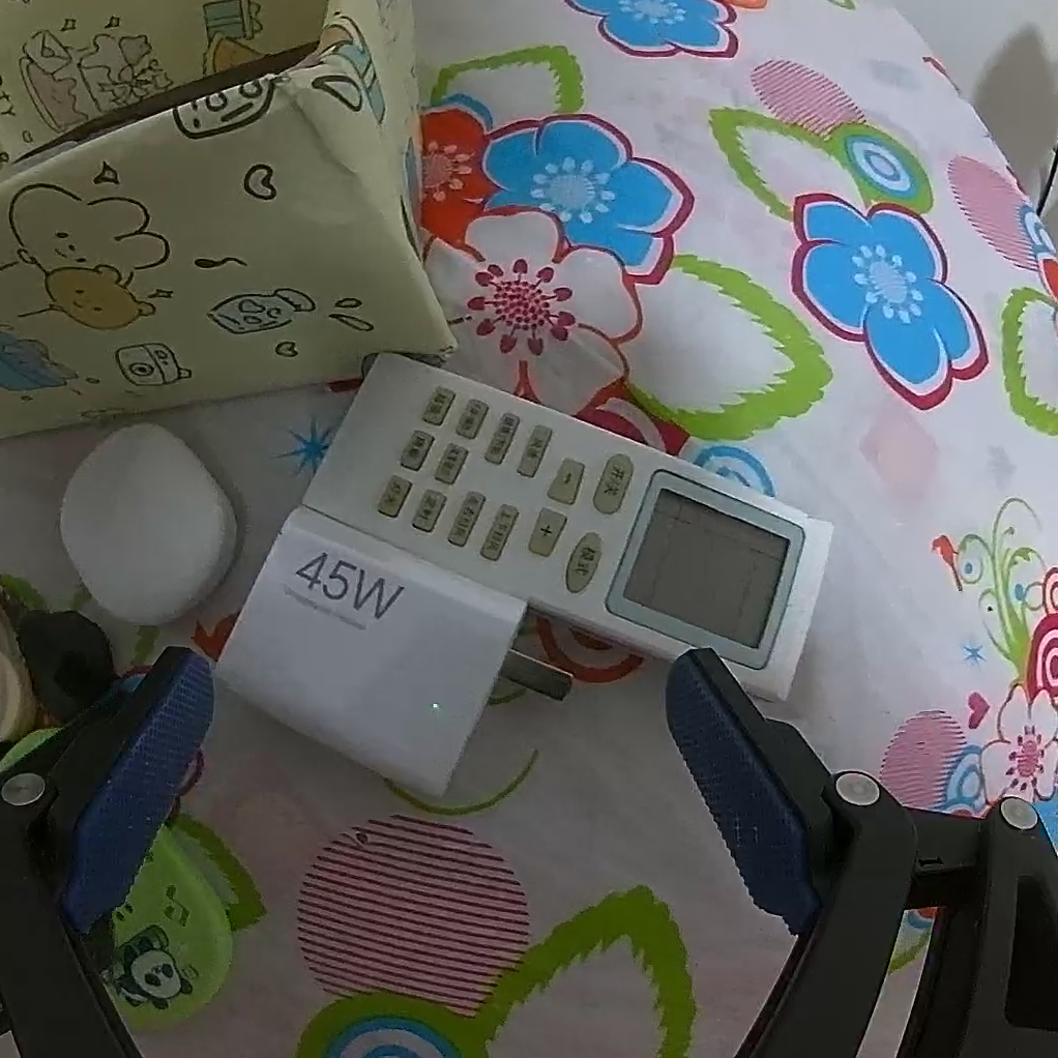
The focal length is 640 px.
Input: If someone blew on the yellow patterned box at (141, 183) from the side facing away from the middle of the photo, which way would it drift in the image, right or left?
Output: right
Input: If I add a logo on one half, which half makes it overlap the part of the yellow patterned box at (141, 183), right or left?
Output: left
